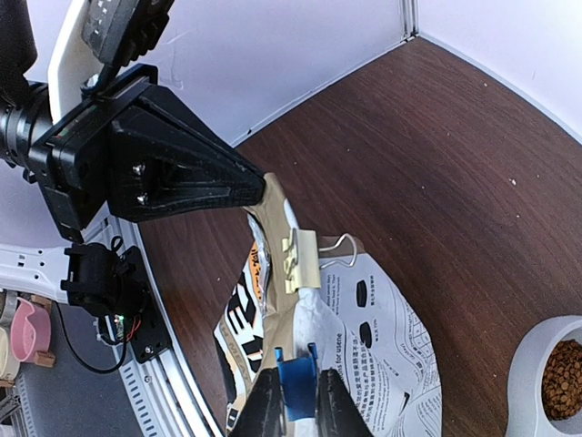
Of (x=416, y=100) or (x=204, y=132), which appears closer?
(x=204, y=132)

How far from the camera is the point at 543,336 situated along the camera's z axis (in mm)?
248

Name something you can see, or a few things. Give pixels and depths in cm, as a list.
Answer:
- blue clip (296,373): 9.2 cm

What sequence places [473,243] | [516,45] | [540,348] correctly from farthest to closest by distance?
[516,45]
[473,243]
[540,348]

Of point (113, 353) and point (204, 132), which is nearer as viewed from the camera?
point (204, 132)

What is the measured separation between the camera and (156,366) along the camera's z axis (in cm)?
38.6

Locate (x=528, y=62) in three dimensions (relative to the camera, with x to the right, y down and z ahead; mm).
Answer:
(415, -274, 393)

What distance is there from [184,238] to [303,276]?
395mm

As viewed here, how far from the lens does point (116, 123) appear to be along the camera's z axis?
0.385 ft

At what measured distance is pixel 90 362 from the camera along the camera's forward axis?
1.353 ft

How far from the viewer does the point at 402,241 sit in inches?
15.01

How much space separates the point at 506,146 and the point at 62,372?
34.31 inches

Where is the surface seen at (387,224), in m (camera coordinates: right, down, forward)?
(0.122, 0.011, 0.398)

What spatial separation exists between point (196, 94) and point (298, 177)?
0.231 m

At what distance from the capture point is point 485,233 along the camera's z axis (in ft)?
1.158

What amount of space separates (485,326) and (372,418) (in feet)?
0.805

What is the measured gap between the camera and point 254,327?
0.600 feet

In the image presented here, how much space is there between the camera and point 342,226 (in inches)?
16.33
